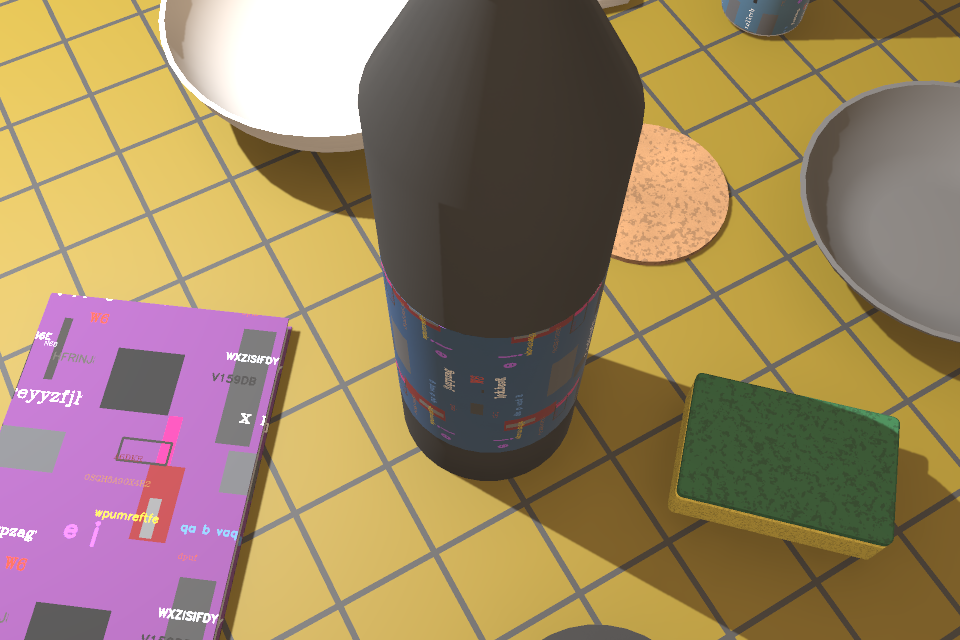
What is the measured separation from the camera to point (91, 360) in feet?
1.644

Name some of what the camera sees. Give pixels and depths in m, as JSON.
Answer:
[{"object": "bowl", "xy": [278, 64], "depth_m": 0.605}]

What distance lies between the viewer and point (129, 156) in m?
0.576

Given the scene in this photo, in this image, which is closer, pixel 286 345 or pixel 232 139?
pixel 286 345

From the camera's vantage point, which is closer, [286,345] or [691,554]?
[691,554]

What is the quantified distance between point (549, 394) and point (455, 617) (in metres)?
0.122

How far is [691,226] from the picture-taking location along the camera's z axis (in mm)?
552

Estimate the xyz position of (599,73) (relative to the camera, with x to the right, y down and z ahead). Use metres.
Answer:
(0.033, -0.068, 0.270)

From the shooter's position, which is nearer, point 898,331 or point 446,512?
point 446,512

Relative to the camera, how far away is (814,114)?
59.6 centimetres

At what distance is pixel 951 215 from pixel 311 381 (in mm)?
371

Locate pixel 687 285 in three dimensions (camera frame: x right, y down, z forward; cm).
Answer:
(11.4, -1.9, 53.8)

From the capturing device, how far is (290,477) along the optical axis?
19.04 inches

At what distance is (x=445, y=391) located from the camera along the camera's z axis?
0.399m

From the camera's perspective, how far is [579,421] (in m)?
0.499

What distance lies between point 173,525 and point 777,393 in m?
0.296

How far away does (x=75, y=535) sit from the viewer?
1.503 feet

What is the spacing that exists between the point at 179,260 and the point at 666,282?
0.885ft
